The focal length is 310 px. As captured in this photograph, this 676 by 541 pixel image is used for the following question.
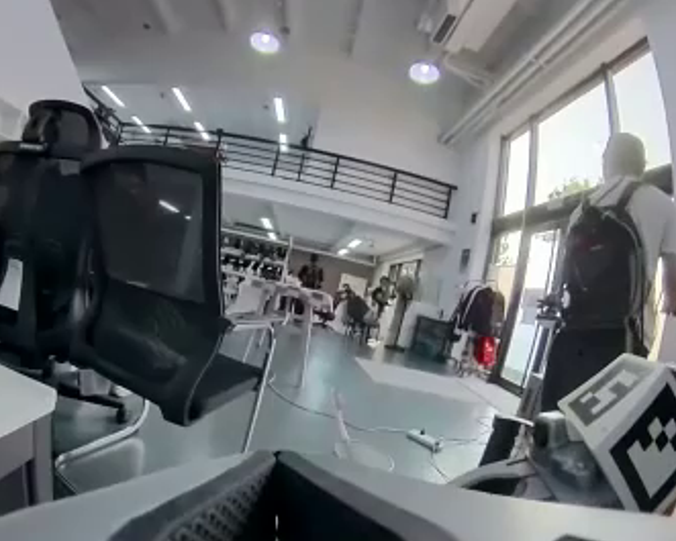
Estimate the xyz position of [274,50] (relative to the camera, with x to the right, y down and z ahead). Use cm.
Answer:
(-96.5, -398.8, 489.3)

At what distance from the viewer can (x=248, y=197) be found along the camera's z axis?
6.06 m

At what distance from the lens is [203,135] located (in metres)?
5.93

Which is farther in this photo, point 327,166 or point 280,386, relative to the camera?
point 327,166

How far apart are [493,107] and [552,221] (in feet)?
7.94

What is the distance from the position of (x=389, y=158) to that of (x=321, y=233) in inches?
86.09

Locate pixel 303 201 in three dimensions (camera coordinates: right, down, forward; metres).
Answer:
(-0.662, -1.387, 6.069)

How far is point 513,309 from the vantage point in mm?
4411

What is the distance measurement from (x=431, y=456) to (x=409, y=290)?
15.336 feet

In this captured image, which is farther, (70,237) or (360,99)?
(360,99)

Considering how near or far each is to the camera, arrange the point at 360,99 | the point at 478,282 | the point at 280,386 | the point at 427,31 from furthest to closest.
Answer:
the point at 360,99
the point at 478,282
the point at 427,31
the point at 280,386

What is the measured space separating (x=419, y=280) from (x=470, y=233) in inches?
65.51

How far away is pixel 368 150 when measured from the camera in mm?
6343

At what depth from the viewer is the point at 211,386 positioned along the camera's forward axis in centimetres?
70.8

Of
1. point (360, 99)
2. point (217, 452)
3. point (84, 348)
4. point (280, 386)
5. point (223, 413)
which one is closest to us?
point (84, 348)

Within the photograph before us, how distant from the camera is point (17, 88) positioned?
1.75 m

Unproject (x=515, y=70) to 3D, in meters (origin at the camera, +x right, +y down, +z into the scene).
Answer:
(2.807, -3.048, 4.188)

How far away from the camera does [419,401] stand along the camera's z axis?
8.783 feet

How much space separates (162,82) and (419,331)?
284.61 inches

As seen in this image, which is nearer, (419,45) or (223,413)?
(223,413)

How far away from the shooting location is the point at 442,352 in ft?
17.18

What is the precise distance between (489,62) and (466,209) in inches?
106.39

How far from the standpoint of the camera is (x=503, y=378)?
13.764ft
